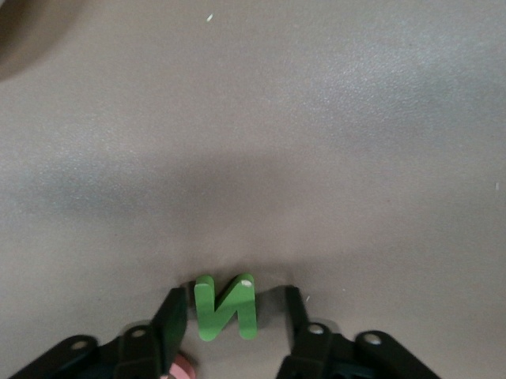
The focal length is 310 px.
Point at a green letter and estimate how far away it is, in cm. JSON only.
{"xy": [238, 299], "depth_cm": 14.8}
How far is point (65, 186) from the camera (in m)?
0.149
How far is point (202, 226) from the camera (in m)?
0.151
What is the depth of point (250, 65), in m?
0.138
